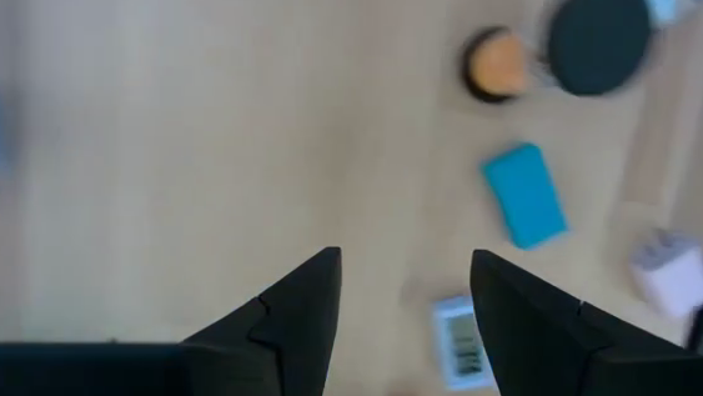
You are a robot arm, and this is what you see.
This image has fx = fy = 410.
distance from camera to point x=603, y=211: 10.8 in
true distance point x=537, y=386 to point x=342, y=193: 7.6 in
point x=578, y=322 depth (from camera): 2.5 in
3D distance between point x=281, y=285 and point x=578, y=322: 2.1 in
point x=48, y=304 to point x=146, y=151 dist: 4.5 in
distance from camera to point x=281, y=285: 3.2 in
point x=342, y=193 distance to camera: 10.1 in
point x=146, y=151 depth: 9.5 in
